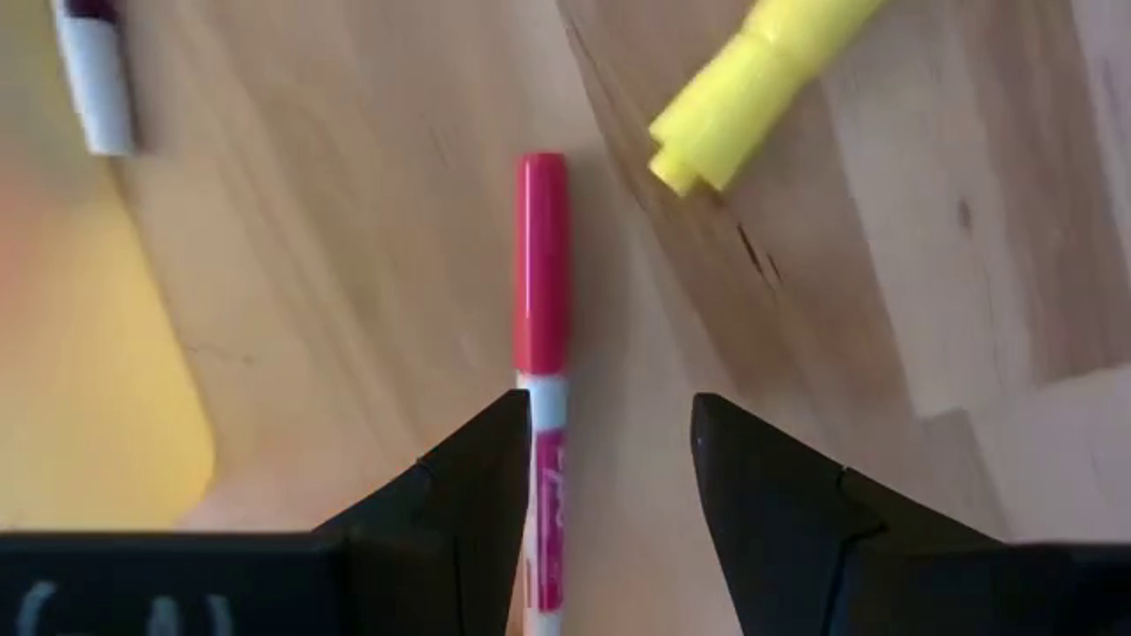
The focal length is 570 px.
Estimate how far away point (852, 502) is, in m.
0.066
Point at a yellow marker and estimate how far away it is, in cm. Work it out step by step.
Position in the image: (709, 131)
Opposite edges: (725, 49), (788, 103)
Size in pixels = sqrt((788 - 725)^2 + (103 - 49)^2) = 83 px
True size ≈ 1.5 cm
Distance = focal length * true size / size in pixels = 570 * 1.5 / 83 = 10.3 cm
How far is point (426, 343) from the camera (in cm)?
13.5
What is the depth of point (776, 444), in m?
0.083
